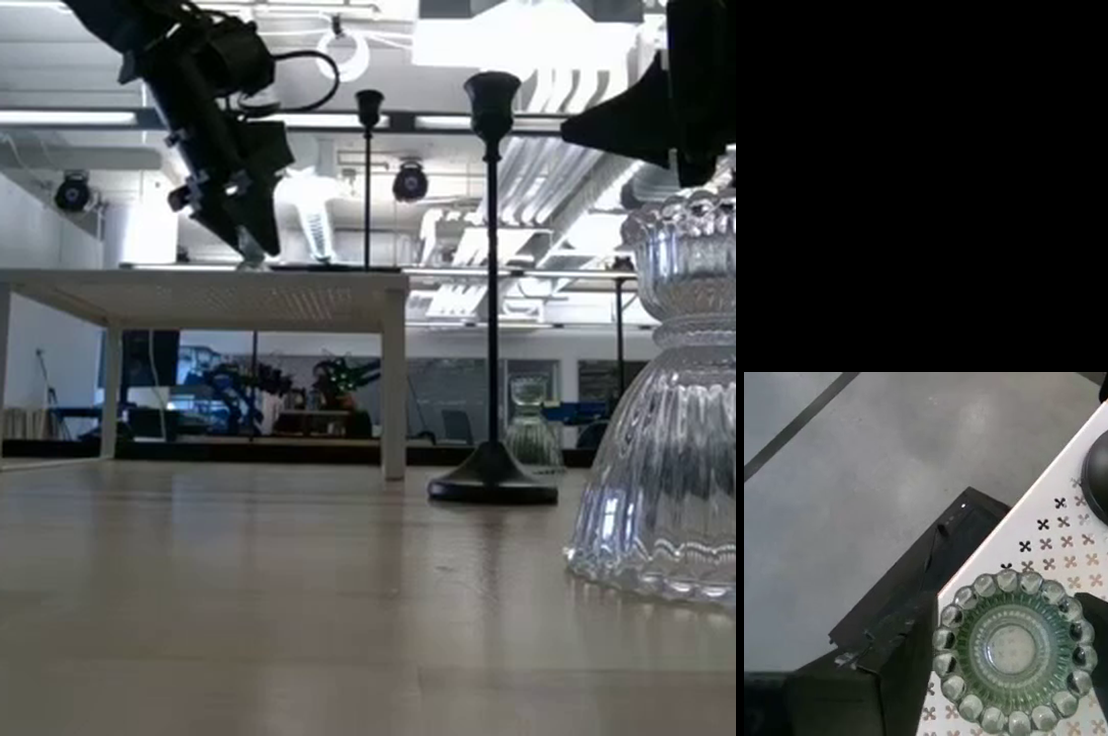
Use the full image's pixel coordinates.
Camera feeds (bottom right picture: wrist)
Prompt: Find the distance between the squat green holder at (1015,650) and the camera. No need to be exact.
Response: The squat green holder at (1015,650) sits about 9 cm away.

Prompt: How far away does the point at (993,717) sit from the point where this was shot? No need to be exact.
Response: The depth is 8 cm.

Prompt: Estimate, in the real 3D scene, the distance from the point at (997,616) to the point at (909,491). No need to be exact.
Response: They're about 129 cm apart.

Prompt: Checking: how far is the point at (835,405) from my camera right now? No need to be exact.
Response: Roughly 156 cm.

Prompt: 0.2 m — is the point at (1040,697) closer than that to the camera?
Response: Yes.

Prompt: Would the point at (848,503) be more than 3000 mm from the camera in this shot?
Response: No.

